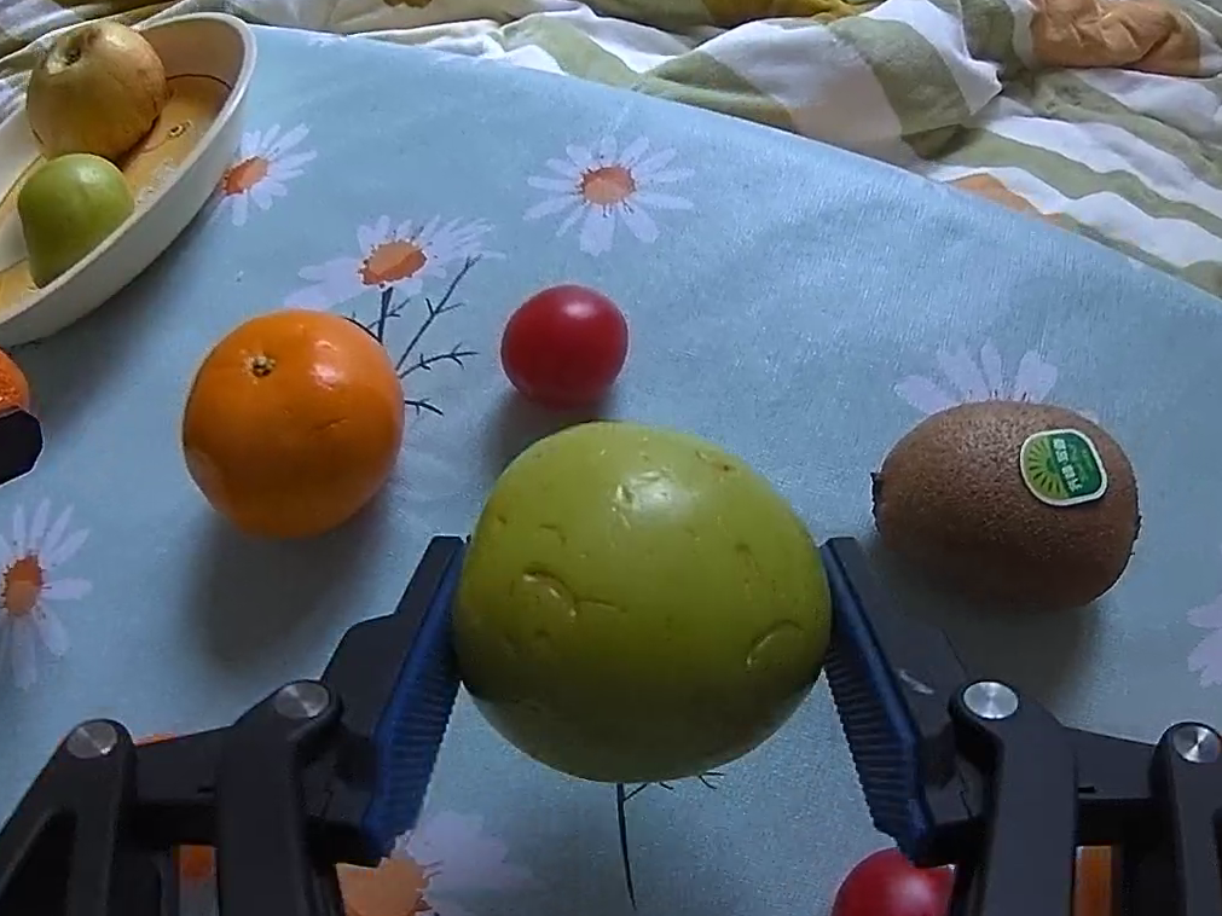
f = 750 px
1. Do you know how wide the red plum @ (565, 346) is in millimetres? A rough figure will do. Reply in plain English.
Maybe 32 millimetres.
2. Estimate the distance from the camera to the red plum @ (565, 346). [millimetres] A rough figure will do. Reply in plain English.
The red plum @ (565, 346) sits about 182 millimetres away.
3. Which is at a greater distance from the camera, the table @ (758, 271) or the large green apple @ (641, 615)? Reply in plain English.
The table, I'd say.
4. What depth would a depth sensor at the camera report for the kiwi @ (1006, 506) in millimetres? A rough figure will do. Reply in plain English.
The camera is 140 millimetres from the kiwi @ (1006, 506).
